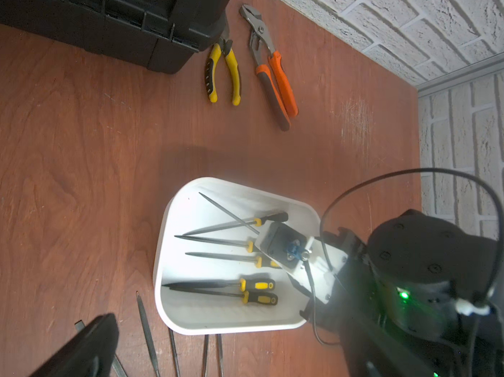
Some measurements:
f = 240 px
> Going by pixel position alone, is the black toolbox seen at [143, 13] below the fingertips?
No.
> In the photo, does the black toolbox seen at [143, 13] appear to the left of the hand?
yes
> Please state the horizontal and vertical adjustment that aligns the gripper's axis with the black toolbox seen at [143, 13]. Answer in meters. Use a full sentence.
To line the gripper up with the black toolbox seen at [143, 13] in its own frame, it should move 0.077 m to the left and 0.118 m up.
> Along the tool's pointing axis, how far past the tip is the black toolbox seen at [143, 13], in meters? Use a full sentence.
Only counting the approach direction, the black toolbox seen at [143, 13] is forward of the fingertip plane by 0.195 m.
